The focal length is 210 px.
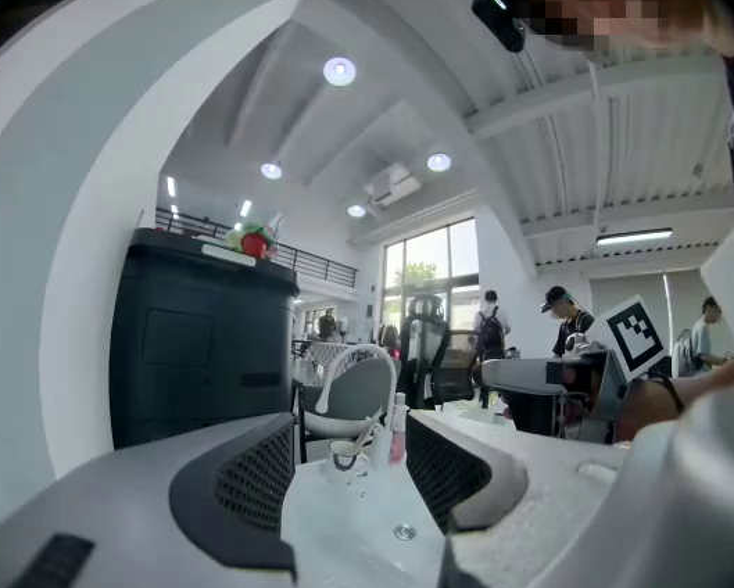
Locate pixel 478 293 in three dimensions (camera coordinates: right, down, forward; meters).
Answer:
(2.882, -0.039, 5.124)

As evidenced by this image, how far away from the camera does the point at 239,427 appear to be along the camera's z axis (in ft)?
0.244

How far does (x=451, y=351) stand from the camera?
171.2cm

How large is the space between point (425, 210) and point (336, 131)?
3049 millimetres

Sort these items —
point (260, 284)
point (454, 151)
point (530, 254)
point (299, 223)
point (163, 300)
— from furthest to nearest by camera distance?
point (299, 223) → point (530, 254) → point (454, 151) → point (260, 284) → point (163, 300)

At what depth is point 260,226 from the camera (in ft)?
1.676

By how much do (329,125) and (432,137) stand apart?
7.730 ft

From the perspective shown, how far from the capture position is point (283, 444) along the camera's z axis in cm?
8.8

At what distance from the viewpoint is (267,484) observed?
69mm

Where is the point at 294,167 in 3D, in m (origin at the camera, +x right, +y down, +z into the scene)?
(-1.998, -3.635, 5.274)

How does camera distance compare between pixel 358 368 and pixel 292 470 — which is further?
pixel 358 368

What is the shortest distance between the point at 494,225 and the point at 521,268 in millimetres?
1264

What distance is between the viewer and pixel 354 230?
24.552 feet

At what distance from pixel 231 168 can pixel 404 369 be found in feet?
21.463

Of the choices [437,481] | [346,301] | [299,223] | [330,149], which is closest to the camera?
[437,481]

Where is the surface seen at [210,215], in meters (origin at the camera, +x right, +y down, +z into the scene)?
(-4.433, -2.311, 4.929)

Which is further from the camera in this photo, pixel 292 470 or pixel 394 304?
pixel 394 304

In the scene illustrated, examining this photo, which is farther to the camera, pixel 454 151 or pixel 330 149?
pixel 330 149

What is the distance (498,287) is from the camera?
4.470m

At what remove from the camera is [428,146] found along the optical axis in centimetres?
441.7

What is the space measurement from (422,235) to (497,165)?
476.5 centimetres

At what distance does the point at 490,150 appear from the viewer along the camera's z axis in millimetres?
1664

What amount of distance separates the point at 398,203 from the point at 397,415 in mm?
6548
